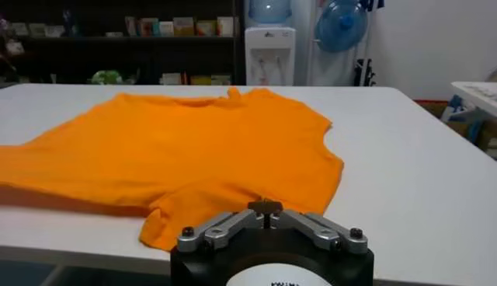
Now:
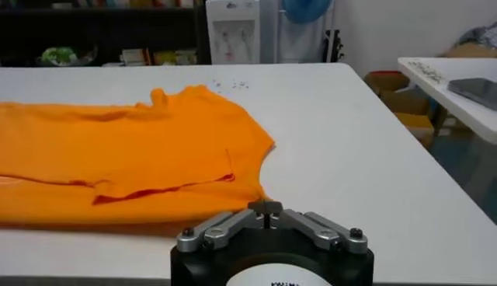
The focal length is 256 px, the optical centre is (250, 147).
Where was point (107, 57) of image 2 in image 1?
[148, 80]
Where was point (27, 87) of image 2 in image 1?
[98, 100]
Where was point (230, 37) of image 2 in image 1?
[265, 64]
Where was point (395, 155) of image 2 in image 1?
[470, 172]
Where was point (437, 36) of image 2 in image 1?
[472, 67]
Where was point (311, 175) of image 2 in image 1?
[388, 186]
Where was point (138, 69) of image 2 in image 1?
[193, 88]
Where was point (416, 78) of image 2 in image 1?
[477, 101]
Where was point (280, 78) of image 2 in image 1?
[332, 99]
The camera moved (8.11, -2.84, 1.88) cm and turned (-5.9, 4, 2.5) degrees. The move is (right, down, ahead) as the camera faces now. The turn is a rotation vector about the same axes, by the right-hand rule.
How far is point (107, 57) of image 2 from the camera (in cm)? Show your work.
Same point in image 1: (148, 80)
Lens distortion: small
With the camera's turn undone = (148, 80) rotated by (5.9, -4, -2.5) degrees = (119, 54)
Disparity in x = 119 - 107 = 12 px
Pixels from centre = 119 - 250 = -131 px
Depth = (focal length * move right - pixels from centre * move ahead) / disparity = (256 * 8.11 - (-131) * 1.88) / 12 = (2076.16 - (-246.28)) / 12 = 2322.44 / 12 = 193.5 cm
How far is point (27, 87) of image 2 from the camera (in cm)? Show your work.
Same point in image 1: (98, 100)
Lens distortion: small
With the camera's turn undone = (98, 100) rotated by (5.9, -4, -2.5) degrees = (66, 77)
Disparity in x = 66 - 27 = 39 px
Pixels from centre = 66 - 250 = -184 px
Depth = (focal length * move right - pixels from centre * move ahead) / disparity = (256 * 8.11 - (-184) * 1.88) / 39 = (2076.16 - (-345.92)) / 39 = 2422.08 / 39 = 62.1 cm
